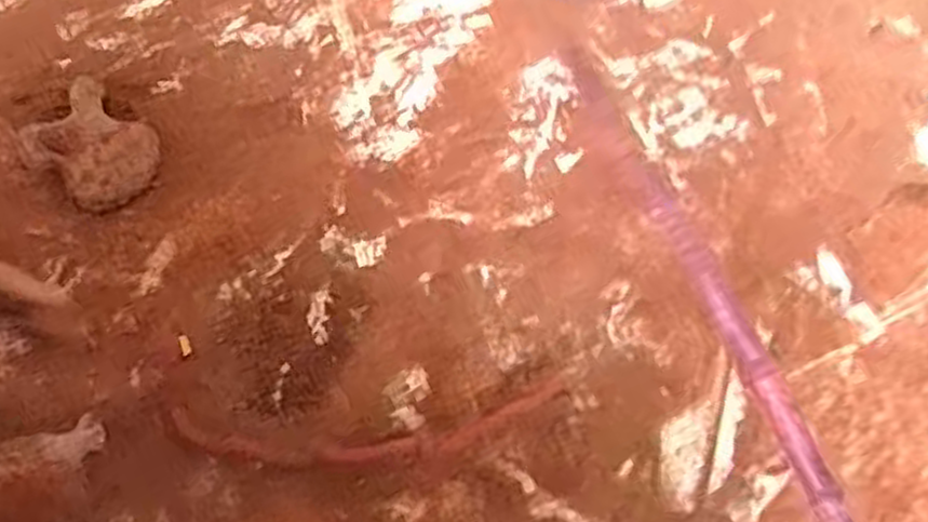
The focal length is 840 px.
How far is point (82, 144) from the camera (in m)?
0.59
